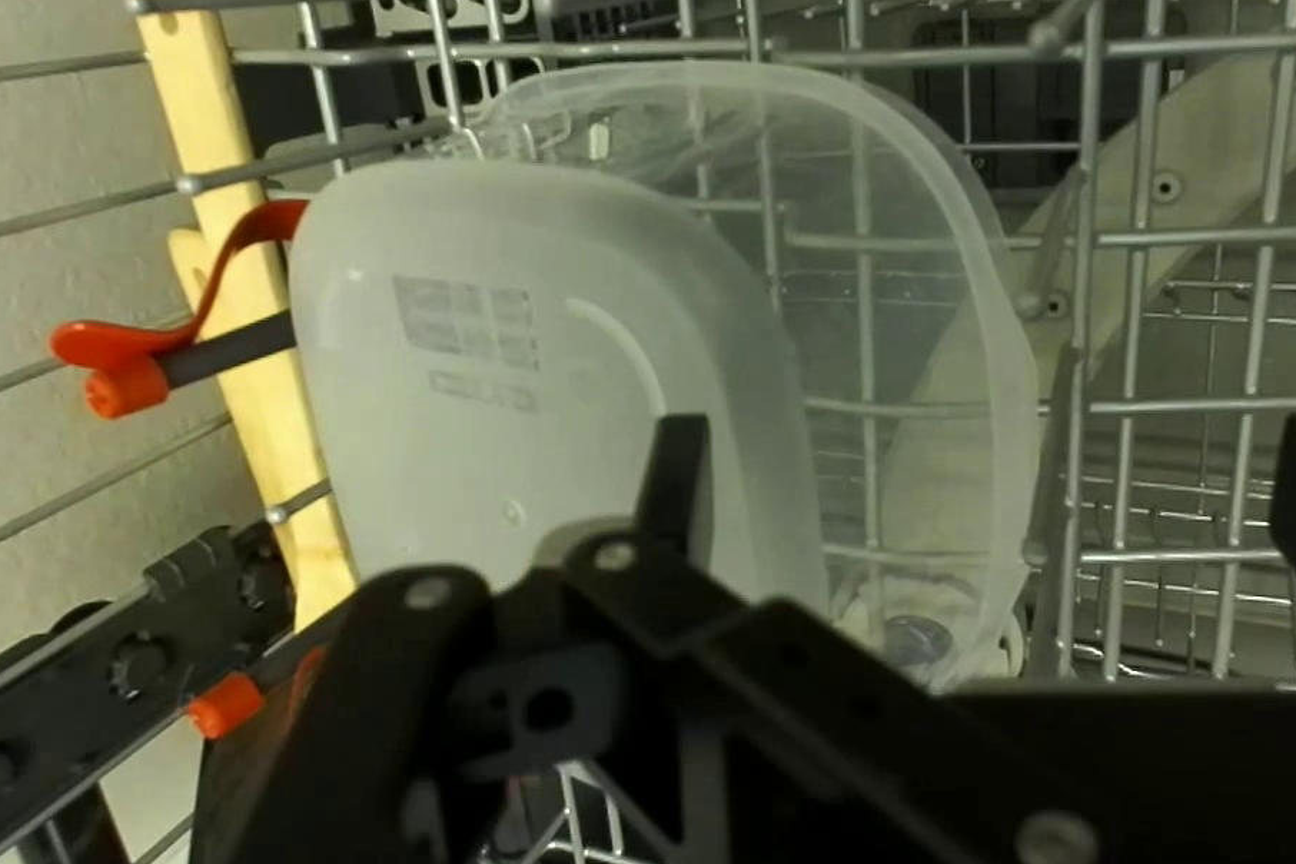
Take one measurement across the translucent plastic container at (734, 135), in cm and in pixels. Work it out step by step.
True span ≈ 14.1 cm
Edge pixels: (632, 65), (1022, 538)
Apparent span = √((1022 - 632)² + (538 - 65)²) = 613 px
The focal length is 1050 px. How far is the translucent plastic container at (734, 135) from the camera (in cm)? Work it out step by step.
Depth = focal length · true span / apparent span = 1050 · 14.1 / 613 = 24.2 cm
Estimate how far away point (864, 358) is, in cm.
22.7
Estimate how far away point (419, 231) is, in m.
0.20
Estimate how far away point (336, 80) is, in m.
0.30
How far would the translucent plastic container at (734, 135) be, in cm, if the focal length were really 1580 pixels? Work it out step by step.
Depth = focal length · true span / apparent span = 1580 · 14.1 / 613 = 36.3 cm
